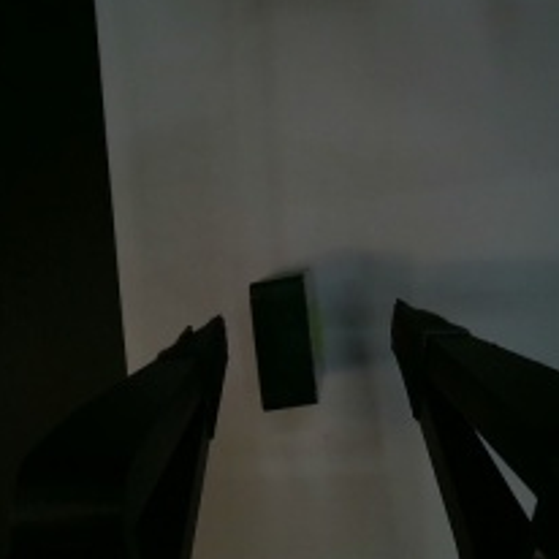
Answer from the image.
Q1. Can you measure the spot at (373,71) to the spot at (99,6) (metres)? Return JSON.
A1. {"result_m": 0.129}

Q2. Can you measure the spot at (183,316) to the spot at (316,487) (metres)? Return JSON.
A2. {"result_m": 0.084}

Q3. Can you measure the spot at (337,419) to the spot at (199,302) (metres)? Return JSON.
A3. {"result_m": 0.073}

Q4. Need depth of the spot at (99,6) from the camera. Report lengths in metres. Return JSON.
A4. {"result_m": 0.199}

Q5. Estimate the distance from the camera to the spot at (199,302). Report lengths in metres. Return JSON.
A5. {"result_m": 0.195}

Q6. Report the depth value at the spot at (373,71). Report lengths in metres. Return JSON.
A6. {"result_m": 0.177}

